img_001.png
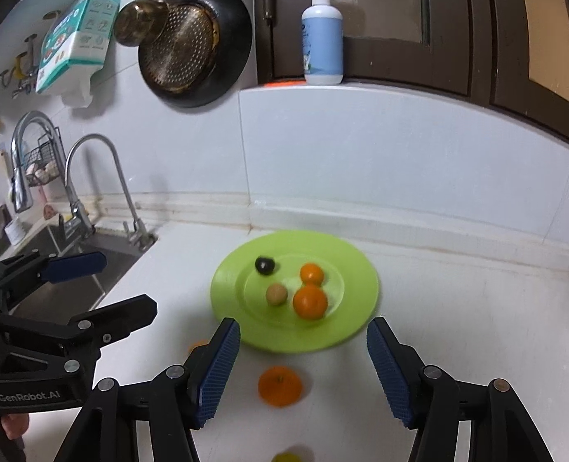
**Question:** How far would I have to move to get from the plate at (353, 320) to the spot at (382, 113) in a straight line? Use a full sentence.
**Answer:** Measured point to point, the plate at (353, 320) and the spot at (382, 113) are 27.7 centimetres apart.

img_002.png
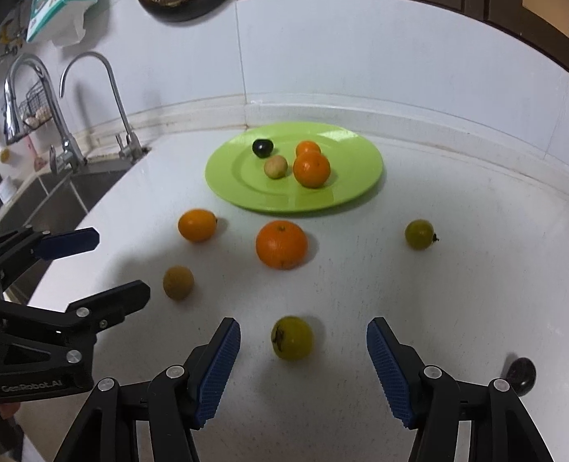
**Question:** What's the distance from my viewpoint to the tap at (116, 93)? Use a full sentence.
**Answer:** From the viewpoint of this photo, the tap at (116, 93) is 34.0 centimetres away.

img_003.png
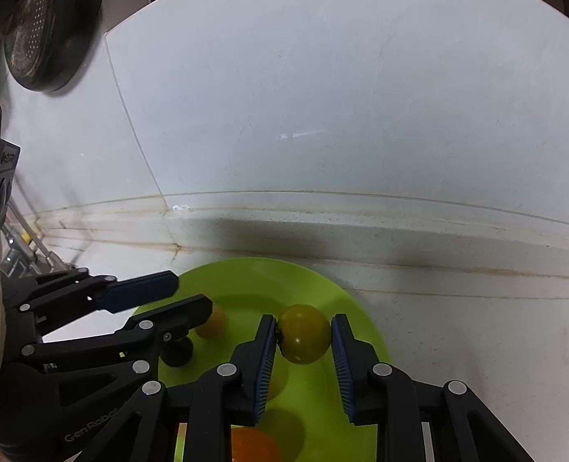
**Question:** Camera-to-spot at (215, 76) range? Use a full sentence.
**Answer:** Along the camera's viewing axis, the spot at (215, 76) is 15.0 centimetres out.

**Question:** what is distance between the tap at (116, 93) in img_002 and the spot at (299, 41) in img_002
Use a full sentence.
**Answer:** Measured in 3D, the distance from the tap at (116, 93) in img_002 to the spot at (299, 41) in img_002 is 33.1 centimetres.

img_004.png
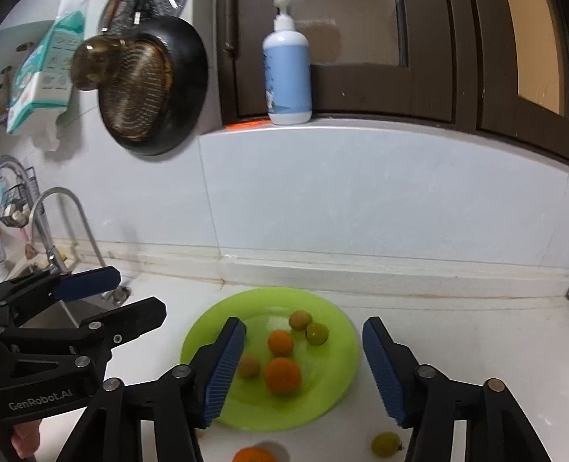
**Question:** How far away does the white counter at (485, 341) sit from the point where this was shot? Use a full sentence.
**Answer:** In this image, the depth of the white counter at (485, 341) is roughly 24.8 centimetres.

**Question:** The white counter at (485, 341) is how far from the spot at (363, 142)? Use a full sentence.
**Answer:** The distance of the spot at (363, 142) from the white counter at (485, 341) is about 32.3 centimetres.

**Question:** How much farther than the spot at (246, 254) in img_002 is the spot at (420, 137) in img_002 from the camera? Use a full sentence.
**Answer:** Compared with the spot at (246, 254) in img_002, the spot at (420, 137) in img_002 is farther from the lens by 13.5 centimetres.

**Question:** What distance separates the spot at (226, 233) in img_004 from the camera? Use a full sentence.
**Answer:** The scene depth at the spot at (226, 233) in img_004 is 40.1 centimetres.

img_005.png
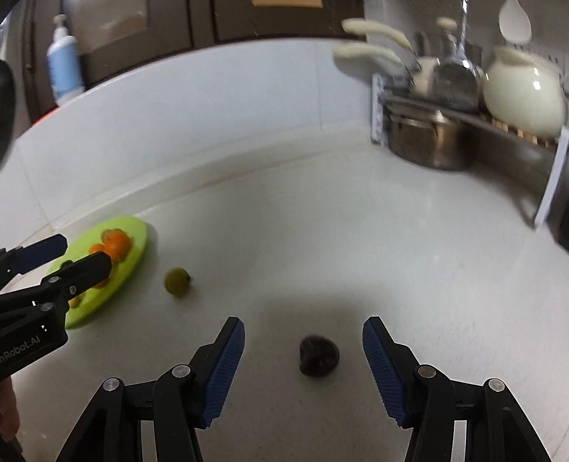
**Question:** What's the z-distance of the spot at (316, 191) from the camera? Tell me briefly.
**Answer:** The spot at (316, 191) sits 37.6 centimetres from the camera.

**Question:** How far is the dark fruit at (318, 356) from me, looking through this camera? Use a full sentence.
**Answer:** The range from the camera to the dark fruit at (318, 356) is 14.9 centimetres.

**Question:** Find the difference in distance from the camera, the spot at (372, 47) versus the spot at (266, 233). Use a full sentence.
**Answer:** The range offset of the spot at (372, 47) beyond the spot at (266, 233) is 5.4 centimetres.

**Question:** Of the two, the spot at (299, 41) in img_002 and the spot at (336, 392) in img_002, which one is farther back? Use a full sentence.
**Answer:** Between the spot at (299, 41) in img_002 and the spot at (336, 392) in img_002, the one lying at greater depth is the spot at (299, 41) in img_002.

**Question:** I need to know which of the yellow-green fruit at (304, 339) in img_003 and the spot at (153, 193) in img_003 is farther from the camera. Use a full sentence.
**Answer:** Comparing the spot at (153, 193) in img_003 and the yellow-green fruit at (304, 339) in img_003, the more distant object is the spot at (153, 193) in img_003.

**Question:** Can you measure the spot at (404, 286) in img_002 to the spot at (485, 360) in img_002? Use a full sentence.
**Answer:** As the crow flies, the spot at (404, 286) in img_002 to the spot at (485, 360) in img_002 is 9.4 centimetres.

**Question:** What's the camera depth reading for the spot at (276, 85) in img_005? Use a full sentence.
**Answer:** Seen from the camera, the spot at (276, 85) in img_005 lies at a depth of 41.0 centimetres.

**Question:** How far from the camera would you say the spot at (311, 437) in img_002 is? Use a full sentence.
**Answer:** Seen from the camera, the spot at (311, 437) in img_002 lies at a depth of 11.5 centimetres.

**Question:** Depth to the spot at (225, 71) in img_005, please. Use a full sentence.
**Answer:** In camera coordinates, the spot at (225, 71) in img_005 has a depth of 36.2 centimetres.

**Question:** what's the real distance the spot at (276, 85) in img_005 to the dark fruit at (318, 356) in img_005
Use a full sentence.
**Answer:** The spot at (276, 85) in img_005 and the dark fruit at (318, 356) in img_005 sit about 43.7 centimetres from each other.

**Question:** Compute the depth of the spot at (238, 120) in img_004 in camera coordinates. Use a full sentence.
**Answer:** The spot at (238, 120) in img_004 sits 37.4 centimetres from the camera.

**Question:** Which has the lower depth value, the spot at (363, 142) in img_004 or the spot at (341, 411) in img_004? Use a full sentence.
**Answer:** Comparing the spot at (363, 142) in img_004 and the spot at (341, 411) in img_004, the smaller distance from the camera belongs to the spot at (341, 411) in img_004.

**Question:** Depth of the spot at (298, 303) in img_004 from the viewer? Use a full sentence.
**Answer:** Relative to the camera, the spot at (298, 303) in img_004 sits at a depth of 34.9 centimetres.

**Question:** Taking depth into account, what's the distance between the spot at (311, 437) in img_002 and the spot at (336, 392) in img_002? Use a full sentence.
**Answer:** The 3D distance between the spot at (311, 437) in img_002 and the spot at (336, 392) in img_002 comes to 3.5 centimetres.

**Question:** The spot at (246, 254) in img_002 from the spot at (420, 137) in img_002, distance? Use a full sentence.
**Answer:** distance from the spot at (246, 254) in img_002 to the spot at (420, 137) in img_002 is roughly 33.9 centimetres

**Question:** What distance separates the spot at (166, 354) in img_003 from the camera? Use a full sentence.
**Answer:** Looking through the camera, the spot at (166, 354) in img_003 is about 15.3 centimetres away.

